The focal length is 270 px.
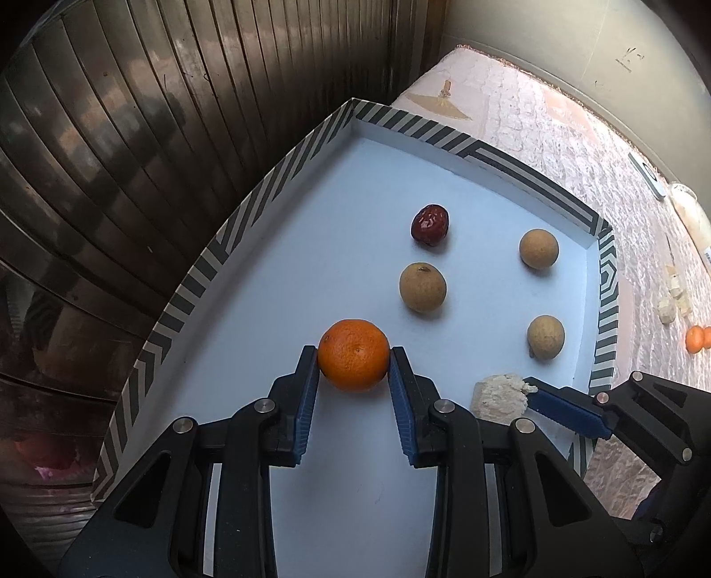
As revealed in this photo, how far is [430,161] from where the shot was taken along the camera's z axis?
0.615 ft

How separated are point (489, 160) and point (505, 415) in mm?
163

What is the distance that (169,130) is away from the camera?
146 millimetres

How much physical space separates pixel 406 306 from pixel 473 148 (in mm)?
123

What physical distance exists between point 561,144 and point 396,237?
27.6cm

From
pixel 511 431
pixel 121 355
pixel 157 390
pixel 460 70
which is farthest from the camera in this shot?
pixel 460 70

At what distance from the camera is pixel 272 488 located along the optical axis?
110 mm

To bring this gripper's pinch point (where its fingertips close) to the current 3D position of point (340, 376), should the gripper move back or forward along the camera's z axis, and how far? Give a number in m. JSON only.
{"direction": "back", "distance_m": 0.024}

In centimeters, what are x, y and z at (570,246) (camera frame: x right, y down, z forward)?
(17.3, -3.5, 16.4)

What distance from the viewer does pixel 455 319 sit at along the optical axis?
0.143 m

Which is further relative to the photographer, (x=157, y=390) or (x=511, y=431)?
(x=157, y=390)

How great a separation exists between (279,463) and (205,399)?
84mm

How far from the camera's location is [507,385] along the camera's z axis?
0.112 m

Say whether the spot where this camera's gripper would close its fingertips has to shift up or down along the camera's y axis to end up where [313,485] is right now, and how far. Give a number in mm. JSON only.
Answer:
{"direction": "down", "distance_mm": 63}

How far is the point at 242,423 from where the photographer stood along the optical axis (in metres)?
0.070

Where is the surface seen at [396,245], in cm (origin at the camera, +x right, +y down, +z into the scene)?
(2.7, -2.7, 16.1)

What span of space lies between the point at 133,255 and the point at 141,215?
0.033m

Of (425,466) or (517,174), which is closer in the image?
(425,466)

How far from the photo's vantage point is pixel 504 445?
0.207 ft

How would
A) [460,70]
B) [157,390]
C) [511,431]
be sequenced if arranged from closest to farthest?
[511,431] → [157,390] → [460,70]

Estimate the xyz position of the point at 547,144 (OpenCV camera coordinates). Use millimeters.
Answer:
(223, -166, 219)

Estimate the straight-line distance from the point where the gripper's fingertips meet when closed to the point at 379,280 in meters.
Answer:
0.048

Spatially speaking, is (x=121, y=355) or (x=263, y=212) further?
(x=121, y=355)

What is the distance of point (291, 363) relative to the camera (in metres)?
0.136

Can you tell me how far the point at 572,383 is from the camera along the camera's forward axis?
0.125 metres

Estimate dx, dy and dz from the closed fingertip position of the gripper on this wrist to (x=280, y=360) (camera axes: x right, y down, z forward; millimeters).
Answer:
(-37, 1, 5)
